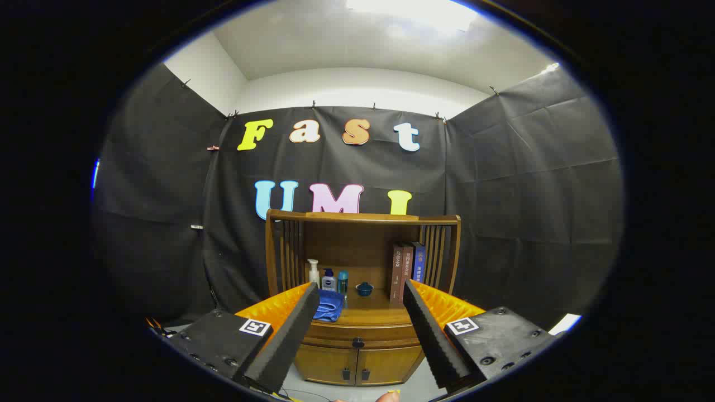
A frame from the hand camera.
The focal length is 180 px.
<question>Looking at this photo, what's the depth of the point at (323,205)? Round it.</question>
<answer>1.11 m</answer>
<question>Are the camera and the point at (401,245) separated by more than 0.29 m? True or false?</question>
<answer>true</answer>
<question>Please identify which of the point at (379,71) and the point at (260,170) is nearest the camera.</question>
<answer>the point at (260,170)</answer>
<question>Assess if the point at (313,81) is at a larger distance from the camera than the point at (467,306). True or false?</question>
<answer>true</answer>
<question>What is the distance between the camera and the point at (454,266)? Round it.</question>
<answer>0.45 m</answer>
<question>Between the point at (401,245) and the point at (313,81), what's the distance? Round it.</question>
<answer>1.97 m</answer>
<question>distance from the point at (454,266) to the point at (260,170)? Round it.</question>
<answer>1.30 m</answer>
